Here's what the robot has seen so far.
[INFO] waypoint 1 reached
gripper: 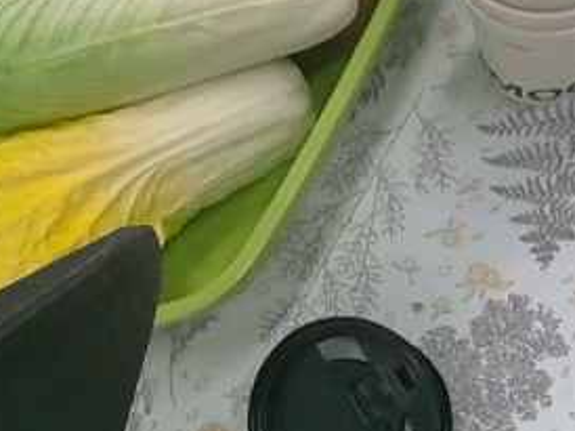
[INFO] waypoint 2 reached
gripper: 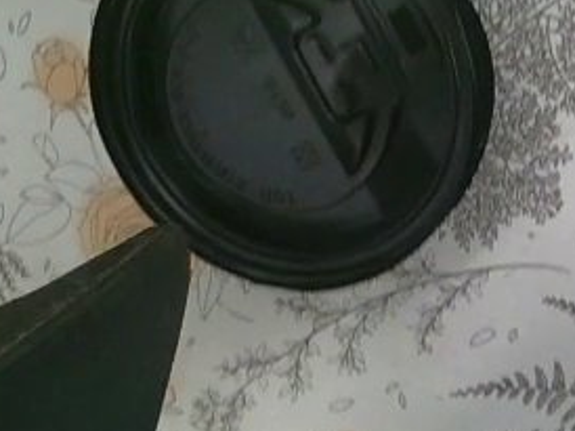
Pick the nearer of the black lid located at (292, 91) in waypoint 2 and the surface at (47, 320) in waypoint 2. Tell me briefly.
The surface at (47, 320) in waypoint 2, it seems.
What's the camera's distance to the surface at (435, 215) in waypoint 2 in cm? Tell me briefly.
Roughly 19.0 cm.
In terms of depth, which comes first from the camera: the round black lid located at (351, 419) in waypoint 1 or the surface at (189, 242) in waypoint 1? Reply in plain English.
The round black lid located at (351, 419) in waypoint 1, by the look of it.
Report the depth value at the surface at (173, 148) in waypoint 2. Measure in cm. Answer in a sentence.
It's roughly 21.1 cm from the lens.
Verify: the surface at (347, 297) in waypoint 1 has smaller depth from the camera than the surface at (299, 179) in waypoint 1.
no
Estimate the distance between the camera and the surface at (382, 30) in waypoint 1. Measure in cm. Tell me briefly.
About 40.9 cm from the camera.
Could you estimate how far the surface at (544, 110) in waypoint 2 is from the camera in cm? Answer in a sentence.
That's 22.1 cm.
